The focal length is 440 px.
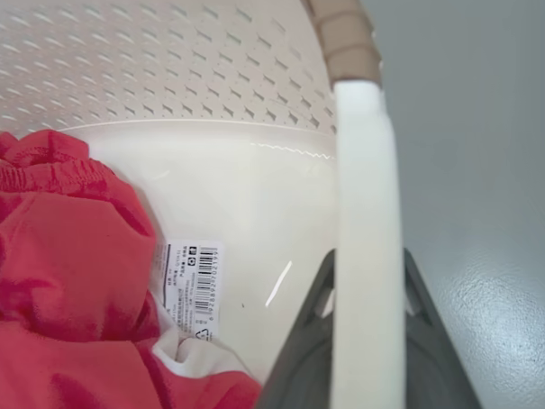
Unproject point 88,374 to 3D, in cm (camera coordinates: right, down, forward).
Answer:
(-7.5, 7.1, 19.4)

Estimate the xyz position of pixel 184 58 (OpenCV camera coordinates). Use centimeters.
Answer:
(-3.8, -6.5, 20.9)

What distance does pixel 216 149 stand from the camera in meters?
0.247

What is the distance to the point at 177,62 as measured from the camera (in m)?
0.214

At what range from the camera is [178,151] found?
0.255m

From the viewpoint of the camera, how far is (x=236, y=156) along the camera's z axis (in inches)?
9.51

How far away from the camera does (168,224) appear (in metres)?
0.246

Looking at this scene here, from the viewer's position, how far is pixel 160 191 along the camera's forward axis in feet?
0.839

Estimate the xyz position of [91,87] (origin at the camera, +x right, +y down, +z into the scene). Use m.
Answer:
(-0.091, -0.059, 0.245)

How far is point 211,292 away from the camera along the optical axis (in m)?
0.232

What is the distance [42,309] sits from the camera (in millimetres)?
201

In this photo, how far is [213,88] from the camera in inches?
8.78
